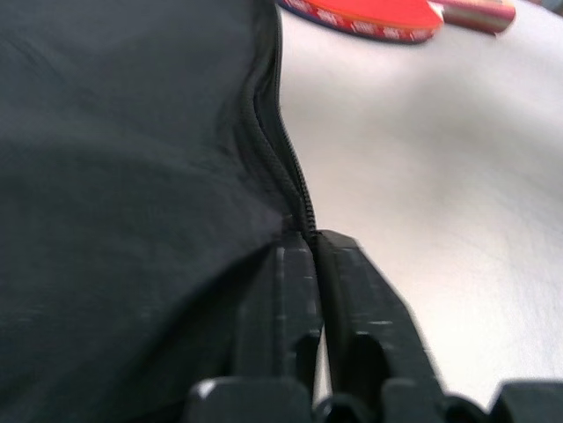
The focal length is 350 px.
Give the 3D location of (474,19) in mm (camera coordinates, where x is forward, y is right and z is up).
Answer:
(319, 180, 180)

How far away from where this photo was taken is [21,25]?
0.150 m

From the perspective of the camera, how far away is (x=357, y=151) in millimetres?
174

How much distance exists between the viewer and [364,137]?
0.602 feet

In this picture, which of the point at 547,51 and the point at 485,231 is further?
the point at 547,51

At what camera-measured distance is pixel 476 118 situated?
23.4 cm

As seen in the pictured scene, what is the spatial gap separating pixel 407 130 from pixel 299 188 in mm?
116

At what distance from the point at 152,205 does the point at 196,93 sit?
62 mm

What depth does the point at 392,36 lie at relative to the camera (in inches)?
10.17

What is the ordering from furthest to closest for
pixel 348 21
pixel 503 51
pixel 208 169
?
pixel 503 51, pixel 348 21, pixel 208 169

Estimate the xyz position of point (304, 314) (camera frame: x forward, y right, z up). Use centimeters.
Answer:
(6.4, 0.4, -1.9)

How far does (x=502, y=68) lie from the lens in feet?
0.998

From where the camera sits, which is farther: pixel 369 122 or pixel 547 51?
pixel 547 51

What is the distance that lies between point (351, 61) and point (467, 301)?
17.0 centimetres

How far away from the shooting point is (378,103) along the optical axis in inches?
8.21

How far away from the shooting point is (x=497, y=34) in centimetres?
34.1

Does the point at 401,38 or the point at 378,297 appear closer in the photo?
the point at 378,297

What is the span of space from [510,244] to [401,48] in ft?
0.582

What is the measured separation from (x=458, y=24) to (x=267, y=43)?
0.246 metres

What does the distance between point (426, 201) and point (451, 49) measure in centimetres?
20.2

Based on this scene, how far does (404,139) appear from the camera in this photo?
193 millimetres

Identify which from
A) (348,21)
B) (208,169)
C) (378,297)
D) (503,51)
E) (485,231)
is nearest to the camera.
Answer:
(378,297)

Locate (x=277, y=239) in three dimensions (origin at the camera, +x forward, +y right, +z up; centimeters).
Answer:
(10.1, -0.1, -0.8)
